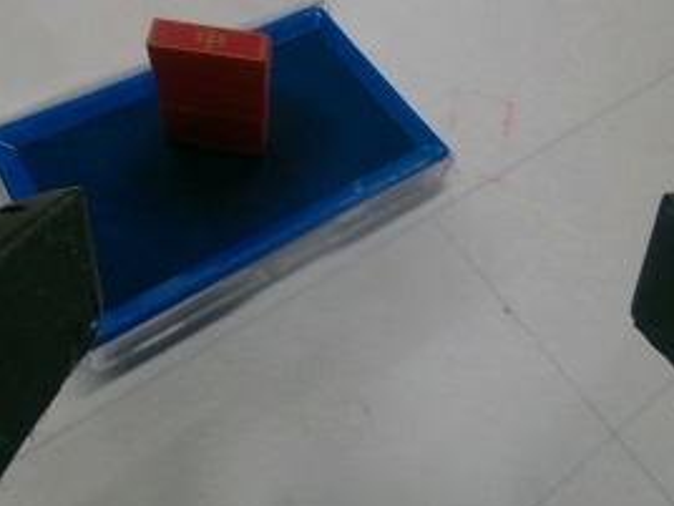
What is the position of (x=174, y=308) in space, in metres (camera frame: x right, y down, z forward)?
(-0.047, 0.016, 0.158)

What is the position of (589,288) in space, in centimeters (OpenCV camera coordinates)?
(8.9, 1.2, 19.2)

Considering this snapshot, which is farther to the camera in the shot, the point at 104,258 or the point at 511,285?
the point at 511,285

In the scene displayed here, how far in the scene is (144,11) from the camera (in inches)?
8.94

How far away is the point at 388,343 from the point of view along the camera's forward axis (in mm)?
174

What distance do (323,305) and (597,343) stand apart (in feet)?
0.305

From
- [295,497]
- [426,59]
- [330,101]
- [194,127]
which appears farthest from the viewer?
[426,59]

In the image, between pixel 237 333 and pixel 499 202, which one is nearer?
pixel 237 333

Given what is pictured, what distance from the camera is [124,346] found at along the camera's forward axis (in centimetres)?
15.7

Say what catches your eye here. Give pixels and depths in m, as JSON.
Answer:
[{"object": "case", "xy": [212, 195], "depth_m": 0.174}, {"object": "red box", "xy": [209, 84], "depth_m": 0.156}]

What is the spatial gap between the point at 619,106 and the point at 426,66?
0.085 meters

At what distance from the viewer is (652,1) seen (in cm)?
27.1

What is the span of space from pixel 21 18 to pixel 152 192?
110mm

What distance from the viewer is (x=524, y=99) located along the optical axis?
23.0 cm

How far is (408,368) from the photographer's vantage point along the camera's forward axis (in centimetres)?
17.1

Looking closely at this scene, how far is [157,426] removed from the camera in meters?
0.154

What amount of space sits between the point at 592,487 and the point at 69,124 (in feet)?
0.657

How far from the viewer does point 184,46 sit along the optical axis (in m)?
0.145
